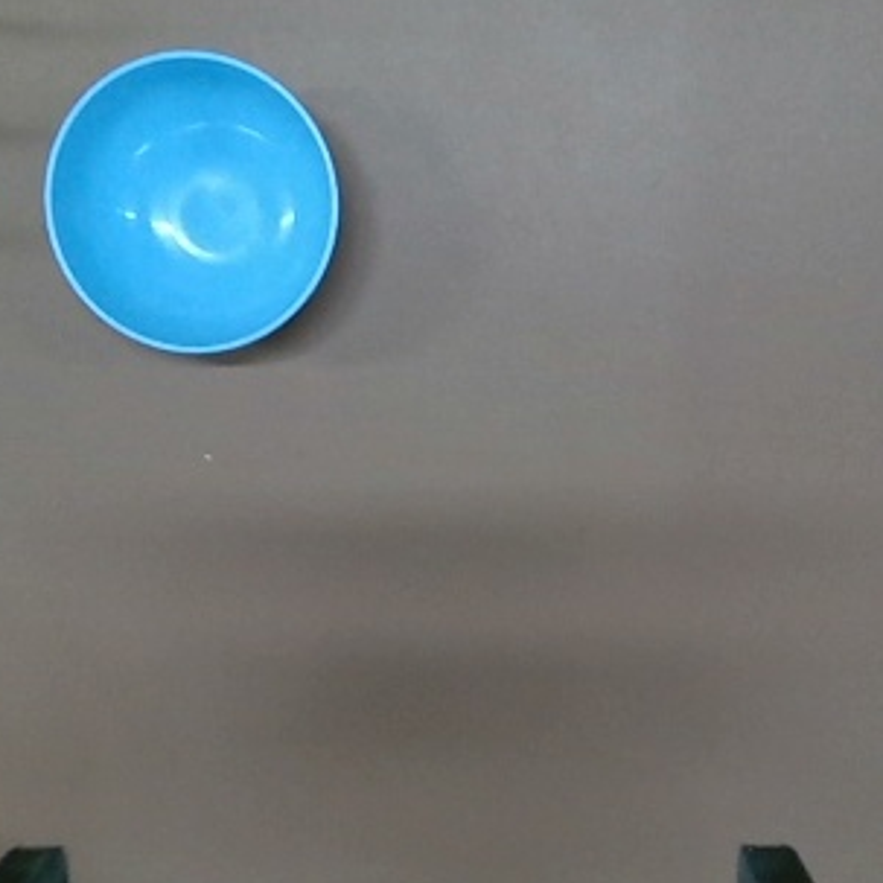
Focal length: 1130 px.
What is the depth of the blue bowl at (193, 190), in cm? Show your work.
True span ~ 13.8 cm
Edges: (192, 53), (192, 354)
Span in the image = 354 - 53 = 301 px
Distance from the camera = focal length * true span / span in the image = 1130 * 13.8 / 301 = 51.8 cm
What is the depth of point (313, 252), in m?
0.541
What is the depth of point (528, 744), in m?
0.599
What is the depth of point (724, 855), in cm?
60.4
